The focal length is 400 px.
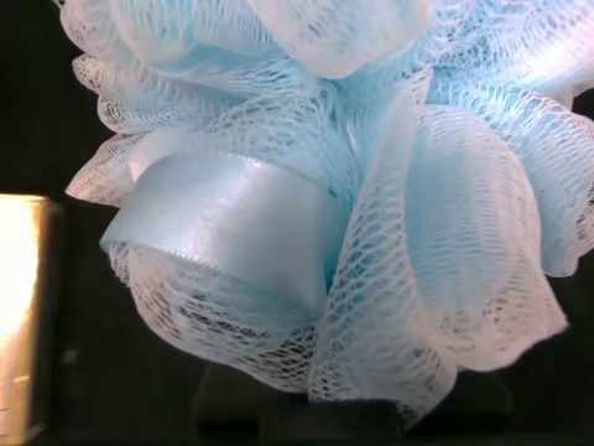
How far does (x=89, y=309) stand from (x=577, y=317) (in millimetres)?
247

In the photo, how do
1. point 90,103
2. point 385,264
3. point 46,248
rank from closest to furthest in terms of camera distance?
point 385,264, point 46,248, point 90,103

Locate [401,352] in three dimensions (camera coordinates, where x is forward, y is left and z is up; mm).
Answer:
(63, -16, -20)

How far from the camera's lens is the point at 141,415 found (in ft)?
0.552

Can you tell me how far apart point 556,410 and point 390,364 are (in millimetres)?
202

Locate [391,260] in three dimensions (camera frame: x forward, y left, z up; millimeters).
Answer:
(65, -15, -6)

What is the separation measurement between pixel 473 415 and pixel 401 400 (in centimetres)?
1.3

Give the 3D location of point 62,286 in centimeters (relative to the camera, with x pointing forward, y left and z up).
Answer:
(16.8, 10.0, -2.7)

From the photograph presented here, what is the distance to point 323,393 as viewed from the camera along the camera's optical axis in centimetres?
6.5

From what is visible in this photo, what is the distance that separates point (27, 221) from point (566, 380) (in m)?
0.268

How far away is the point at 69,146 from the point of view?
0.175 meters

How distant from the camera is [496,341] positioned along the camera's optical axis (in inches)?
2.66

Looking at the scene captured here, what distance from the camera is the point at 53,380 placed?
0.537 feet

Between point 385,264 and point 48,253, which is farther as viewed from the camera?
point 48,253

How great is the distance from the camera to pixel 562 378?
212mm

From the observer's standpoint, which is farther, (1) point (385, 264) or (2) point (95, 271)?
(2) point (95, 271)

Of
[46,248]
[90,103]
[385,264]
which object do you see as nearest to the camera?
[385,264]

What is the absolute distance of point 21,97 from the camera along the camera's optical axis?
17.4 centimetres

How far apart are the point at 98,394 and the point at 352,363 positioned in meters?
0.146

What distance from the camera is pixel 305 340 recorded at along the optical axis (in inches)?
2.76

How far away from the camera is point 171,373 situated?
0.173m

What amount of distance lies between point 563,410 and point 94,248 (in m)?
0.246
